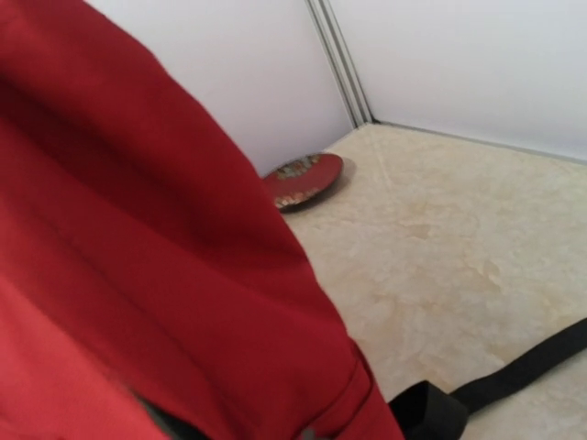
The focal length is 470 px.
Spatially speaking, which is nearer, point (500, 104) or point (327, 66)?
point (500, 104)

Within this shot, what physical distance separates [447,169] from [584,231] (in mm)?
225

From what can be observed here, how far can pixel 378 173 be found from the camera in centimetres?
67.5

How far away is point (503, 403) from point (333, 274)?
248mm

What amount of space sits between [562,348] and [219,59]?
2.168 ft

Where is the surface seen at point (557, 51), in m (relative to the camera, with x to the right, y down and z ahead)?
(0.311, -0.196, 0.480)

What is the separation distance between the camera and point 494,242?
1.502 ft

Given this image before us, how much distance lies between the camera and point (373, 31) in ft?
2.421

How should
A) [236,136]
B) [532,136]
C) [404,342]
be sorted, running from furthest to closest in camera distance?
[236,136], [532,136], [404,342]

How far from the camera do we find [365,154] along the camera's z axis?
74.6 centimetres

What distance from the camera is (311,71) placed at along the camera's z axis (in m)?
0.848

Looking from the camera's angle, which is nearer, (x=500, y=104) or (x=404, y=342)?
(x=404, y=342)

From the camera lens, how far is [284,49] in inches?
32.06

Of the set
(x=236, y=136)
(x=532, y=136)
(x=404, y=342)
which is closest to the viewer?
(x=404, y=342)

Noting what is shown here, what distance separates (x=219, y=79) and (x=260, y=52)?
91 mm

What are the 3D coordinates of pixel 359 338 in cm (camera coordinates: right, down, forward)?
(6.6, 11.0, 42.6)

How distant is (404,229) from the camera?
0.540 metres

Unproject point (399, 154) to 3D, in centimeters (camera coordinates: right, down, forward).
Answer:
(16.8, -10.0, 69.8)

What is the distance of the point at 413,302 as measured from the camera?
43.9 cm

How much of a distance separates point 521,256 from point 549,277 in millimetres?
42

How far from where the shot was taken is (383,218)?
575mm

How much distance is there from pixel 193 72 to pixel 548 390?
2.198 ft

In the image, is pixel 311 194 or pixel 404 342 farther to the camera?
pixel 311 194
